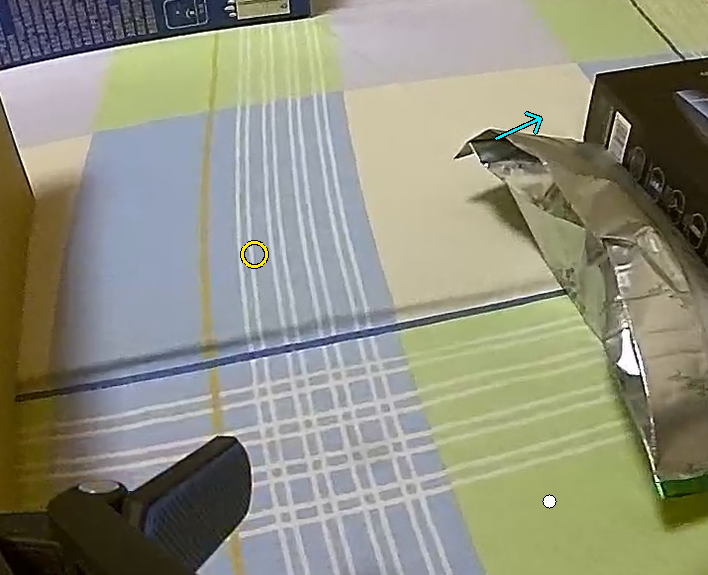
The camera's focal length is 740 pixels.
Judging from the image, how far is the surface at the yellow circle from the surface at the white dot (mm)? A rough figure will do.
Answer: 168 millimetres.
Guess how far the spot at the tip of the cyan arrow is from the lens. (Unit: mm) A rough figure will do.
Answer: 392 millimetres.
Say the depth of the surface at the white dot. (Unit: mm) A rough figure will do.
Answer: 239 millimetres.
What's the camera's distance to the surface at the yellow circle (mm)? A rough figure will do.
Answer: 331 millimetres.
